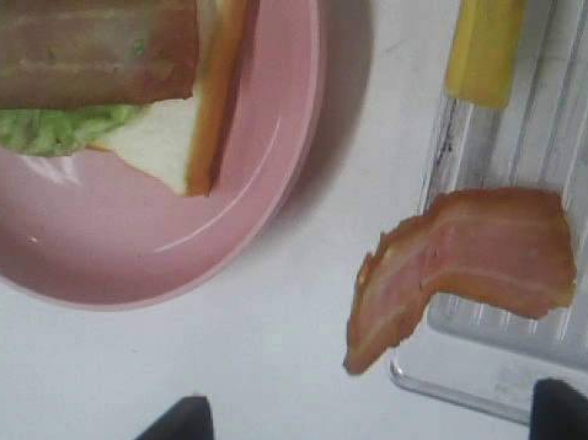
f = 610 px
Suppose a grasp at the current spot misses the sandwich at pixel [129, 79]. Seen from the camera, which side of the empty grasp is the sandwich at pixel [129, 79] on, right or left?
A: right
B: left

B: left

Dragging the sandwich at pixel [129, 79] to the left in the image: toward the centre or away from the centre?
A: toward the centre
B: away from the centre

B: away from the centre

